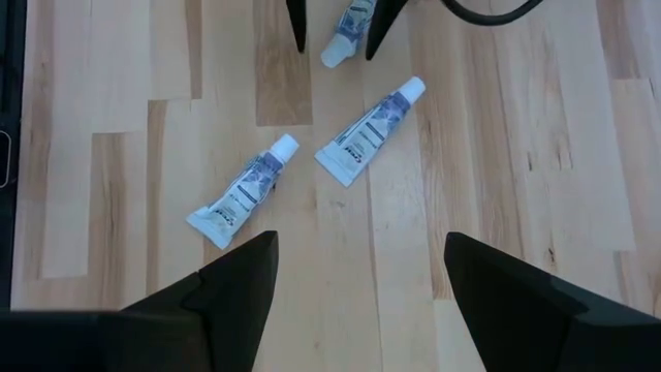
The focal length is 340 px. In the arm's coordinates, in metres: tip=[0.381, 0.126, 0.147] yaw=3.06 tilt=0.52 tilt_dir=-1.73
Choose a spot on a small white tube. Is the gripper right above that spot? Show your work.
Small white tube: pixel (345, 156)
Where the gripper would land: (336, 244)
Gap right in the image: about 0.007 m
Gap up in the image: about 0.069 m
Image right, in the arm's axes = (cos(yaw), sin(yaw)) = (cos(3.06), sin(3.06)) = (-0.997, 0.082)
Image up, in the arm's axes = (-sin(yaw), cos(yaw)) = (-0.082, -0.997)
Move = gap right * image right + gap up * image up = 0.007 * (-0.997, 0.082) + 0.069 * (-0.082, -0.997) = (-0.013, -0.068) m
Target = tip + move = (0.381, 0.126) + (-0.013, -0.068) = (0.368, 0.058) m
Length of the move = sqrt((-0.013)^2 + (-0.068)^2) = 0.069 m
Lined up (within 0.02 m)? 0.069 >= 0.02, so no
